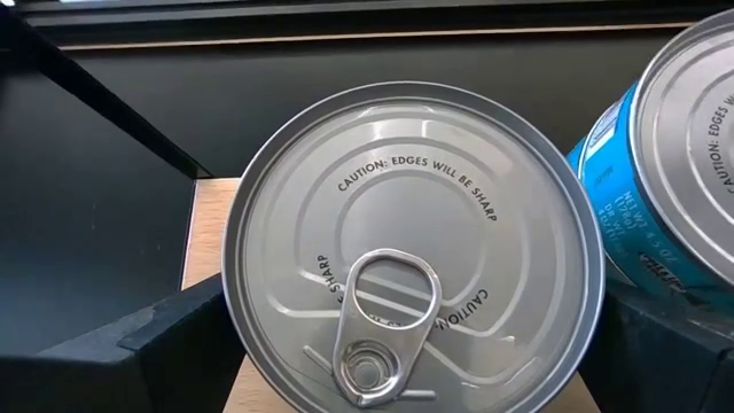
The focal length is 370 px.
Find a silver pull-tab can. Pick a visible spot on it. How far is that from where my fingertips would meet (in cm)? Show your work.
Where the fingertips would meet: at (404, 274), depth ~ 11.0 cm
Silver pull-tab can: at (414, 248), depth ~ 8.3 cm
Forward = object depth - fingertip depth = 8.3 - 11.0 = -2.7 cm
Right of the fingertips ~ 0.0 cm
Down from the fingertips ~ -1.0 cm
Straight-line distance = sqrt(forward**2 + right**2 + down**2) = sqrt((-2.7)**2 + 0.0**2 + (-1.0)**2) = 2.9 cm
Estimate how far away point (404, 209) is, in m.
0.086
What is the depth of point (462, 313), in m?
0.079
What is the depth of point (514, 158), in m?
0.088
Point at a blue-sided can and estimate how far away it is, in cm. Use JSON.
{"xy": [672, 161], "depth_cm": 8.4}
